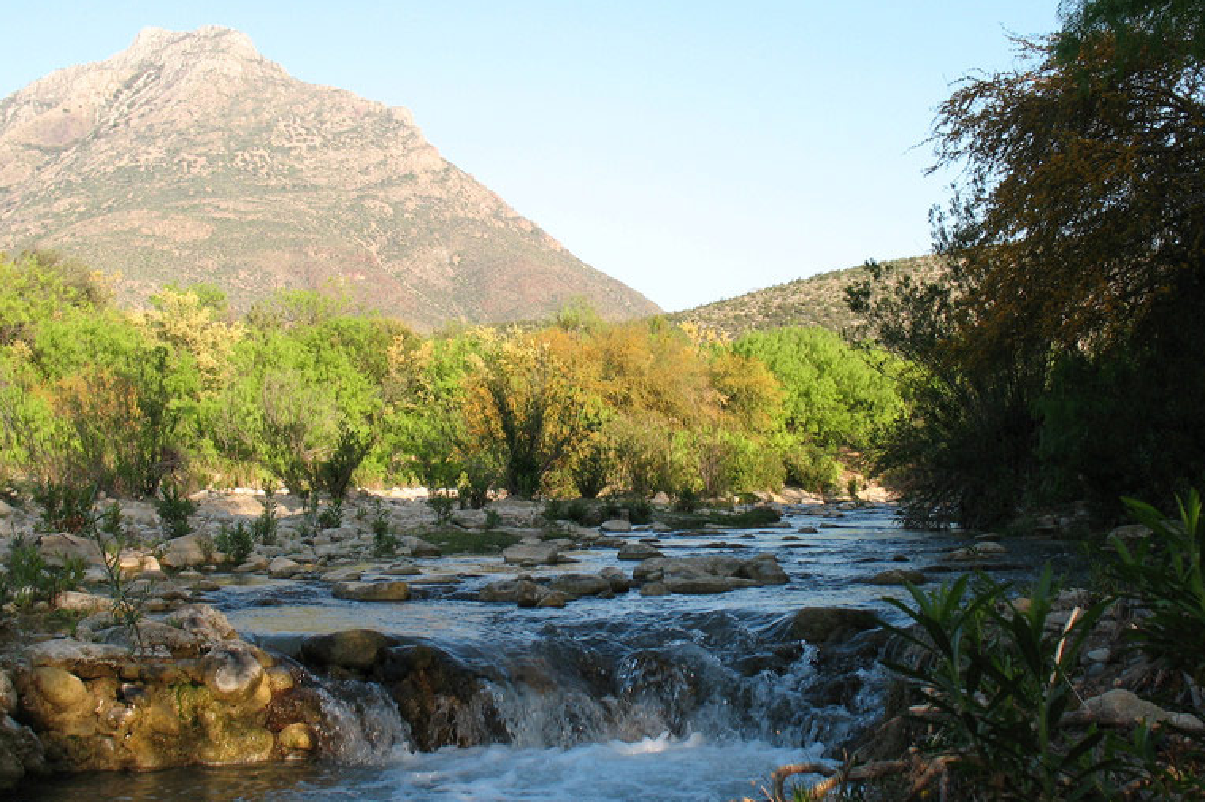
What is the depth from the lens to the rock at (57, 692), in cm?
632.4
